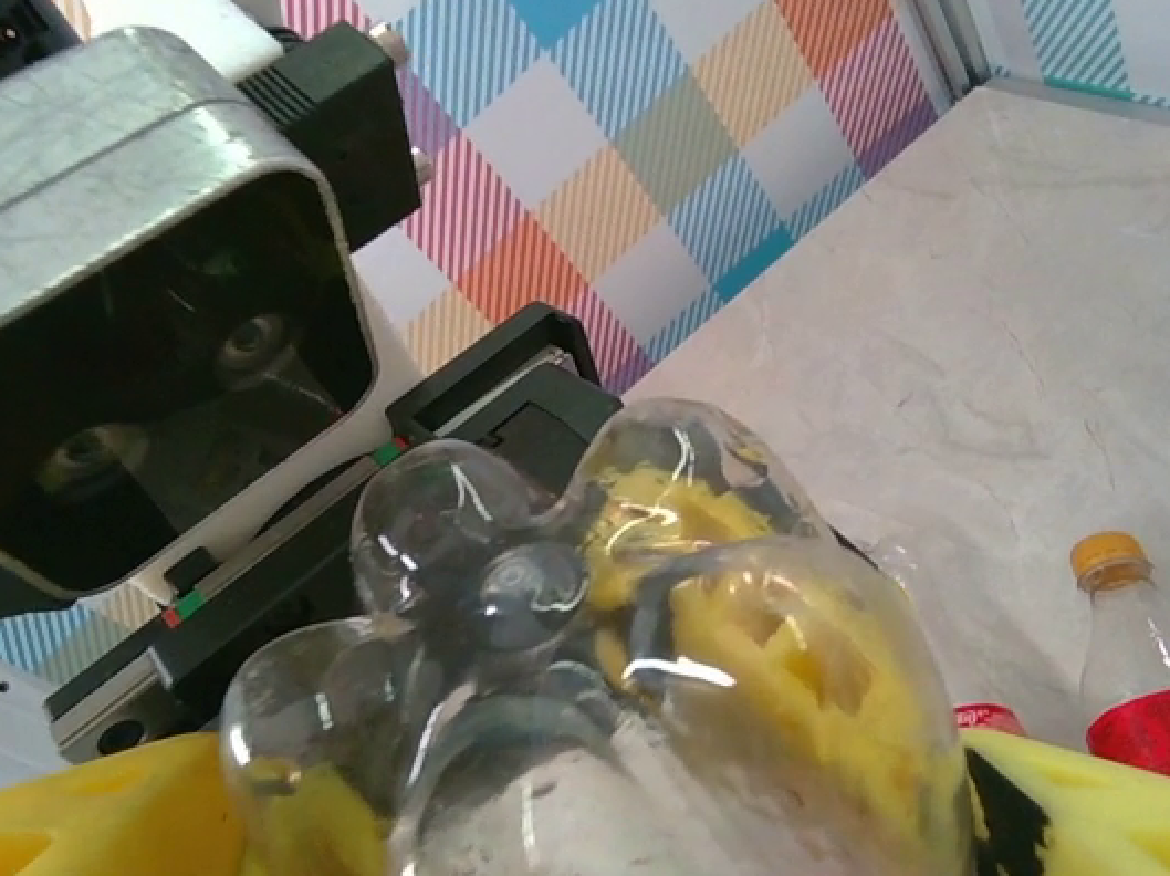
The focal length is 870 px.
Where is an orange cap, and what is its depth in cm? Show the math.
Position in the image: (1104, 547)
Endpoints: (1071, 565), (1138, 541)
Size in the image = √((1138 - 1071)² + (565 - 541)²) = 71 px
True size ≈ 3.2 cm
Depth = focal length · true size / size in the image = 870 · 3.2 / 71 = 39.2 cm
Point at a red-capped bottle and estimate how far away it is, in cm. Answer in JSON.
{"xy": [1164, 711], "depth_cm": 32.7}
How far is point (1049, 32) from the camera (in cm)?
66.1
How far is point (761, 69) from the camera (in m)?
0.72
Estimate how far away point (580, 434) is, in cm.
13.3
